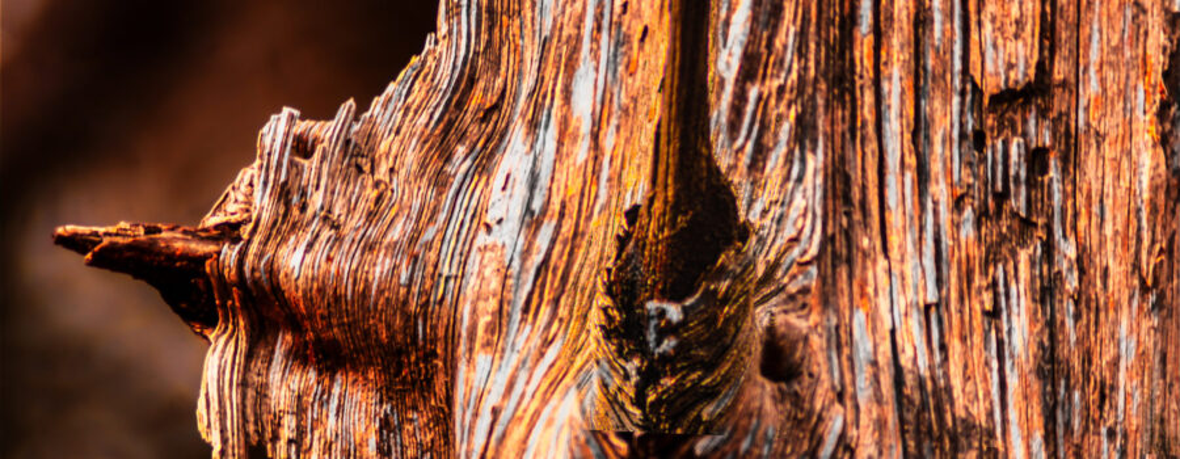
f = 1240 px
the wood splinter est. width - 0.7 inches
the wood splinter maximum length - 1.8 inches
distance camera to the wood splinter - 13.5 inches
